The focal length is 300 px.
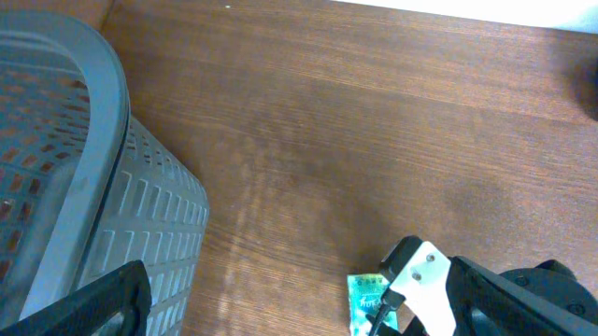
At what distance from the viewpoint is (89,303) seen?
0.069 m

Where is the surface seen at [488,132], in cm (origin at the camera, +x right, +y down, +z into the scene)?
(26.1, -5.1, 41.9)

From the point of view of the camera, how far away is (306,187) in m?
0.421

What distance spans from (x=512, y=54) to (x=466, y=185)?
21.7cm

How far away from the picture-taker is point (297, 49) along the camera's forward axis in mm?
480

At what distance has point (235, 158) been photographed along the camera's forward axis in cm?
44.1

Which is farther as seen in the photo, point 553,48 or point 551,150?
point 553,48

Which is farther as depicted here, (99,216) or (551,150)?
(551,150)

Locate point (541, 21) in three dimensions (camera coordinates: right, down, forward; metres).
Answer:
(0.357, -0.218, 0.445)

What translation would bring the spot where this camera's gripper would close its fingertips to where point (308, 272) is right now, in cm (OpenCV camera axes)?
(1.2, 10.0, 29.7)

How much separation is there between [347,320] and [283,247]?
11.9 centimetres

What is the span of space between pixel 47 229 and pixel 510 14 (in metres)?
0.720

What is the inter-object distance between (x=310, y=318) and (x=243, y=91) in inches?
13.19

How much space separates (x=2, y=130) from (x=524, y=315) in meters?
0.438

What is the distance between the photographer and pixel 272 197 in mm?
421

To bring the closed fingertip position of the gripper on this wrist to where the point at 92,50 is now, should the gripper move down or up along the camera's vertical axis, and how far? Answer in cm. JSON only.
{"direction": "up", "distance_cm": 9.9}

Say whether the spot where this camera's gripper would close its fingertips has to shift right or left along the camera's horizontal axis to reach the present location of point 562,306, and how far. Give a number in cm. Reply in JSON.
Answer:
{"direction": "right", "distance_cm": 13.6}

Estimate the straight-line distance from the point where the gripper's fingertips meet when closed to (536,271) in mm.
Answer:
162

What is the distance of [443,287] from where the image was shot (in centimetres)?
24.1

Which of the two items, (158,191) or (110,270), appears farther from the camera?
(158,191)

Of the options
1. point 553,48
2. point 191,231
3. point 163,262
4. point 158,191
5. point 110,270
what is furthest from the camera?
point 553,48

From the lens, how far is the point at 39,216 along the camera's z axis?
396mm

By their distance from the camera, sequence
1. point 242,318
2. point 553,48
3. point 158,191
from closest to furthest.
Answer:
1. point 158,191
2. point 242,318
3. point 553,48

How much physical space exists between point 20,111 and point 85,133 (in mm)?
61

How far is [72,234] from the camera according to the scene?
0.467 feet

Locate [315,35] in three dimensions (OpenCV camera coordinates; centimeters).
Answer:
(2.4, -21.5, 48.4)

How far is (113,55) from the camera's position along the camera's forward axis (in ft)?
0.545
